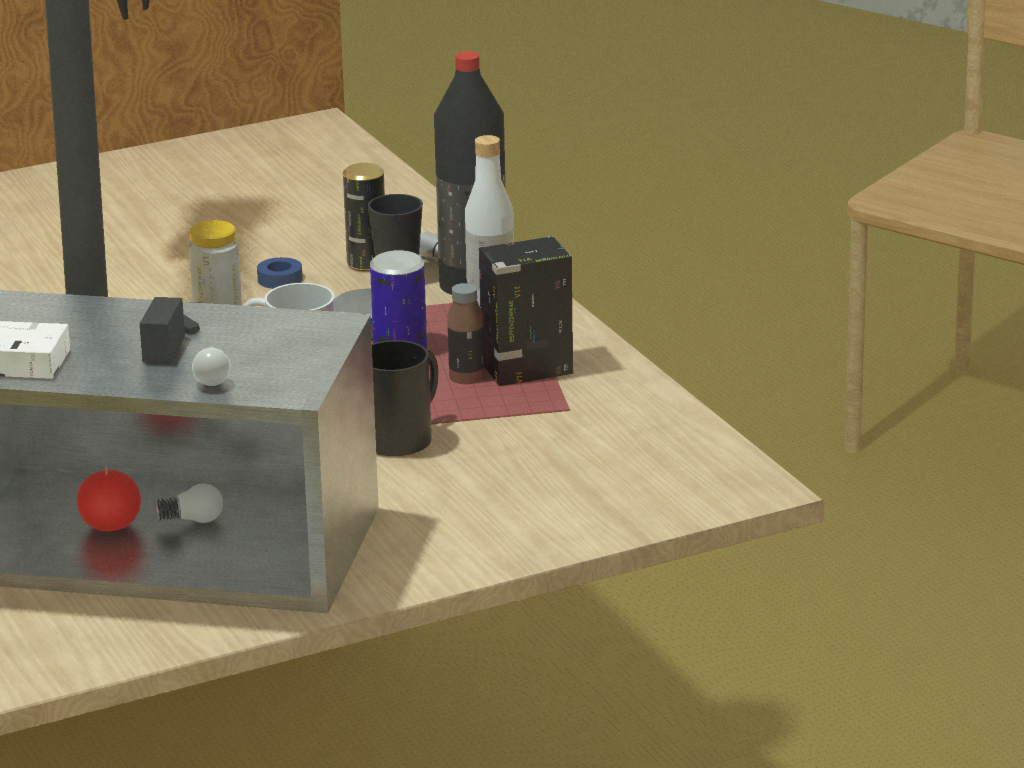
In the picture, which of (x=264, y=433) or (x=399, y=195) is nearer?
(x=264, y=433)

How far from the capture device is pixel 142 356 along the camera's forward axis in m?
3.48

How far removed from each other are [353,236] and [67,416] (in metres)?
0.66

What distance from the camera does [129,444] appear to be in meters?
3.71

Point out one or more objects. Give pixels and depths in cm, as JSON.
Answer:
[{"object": "bulb", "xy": [191, 505], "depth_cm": 360.5}, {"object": "cup", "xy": [396, 223], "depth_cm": 416.7}]

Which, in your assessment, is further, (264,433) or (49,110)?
(49,110)

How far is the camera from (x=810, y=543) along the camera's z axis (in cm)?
537.0

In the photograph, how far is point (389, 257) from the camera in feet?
13.14

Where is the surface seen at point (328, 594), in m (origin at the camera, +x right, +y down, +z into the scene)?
(-0.194, 0.222, 3.476)

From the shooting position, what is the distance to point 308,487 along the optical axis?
11.209ft

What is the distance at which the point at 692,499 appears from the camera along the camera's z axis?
3693 millimetres

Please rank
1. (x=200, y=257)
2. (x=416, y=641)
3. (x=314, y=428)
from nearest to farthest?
(x=314, y=428), (x=200, y=257), (x=416, y=641)

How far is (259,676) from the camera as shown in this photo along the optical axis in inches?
197.95

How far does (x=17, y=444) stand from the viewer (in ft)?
12.27

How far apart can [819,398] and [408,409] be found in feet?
7.14

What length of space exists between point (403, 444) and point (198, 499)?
11.54 inches

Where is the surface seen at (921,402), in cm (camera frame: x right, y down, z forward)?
(72.4, 3.3, 582.4)

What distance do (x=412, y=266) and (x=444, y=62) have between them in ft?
11.41
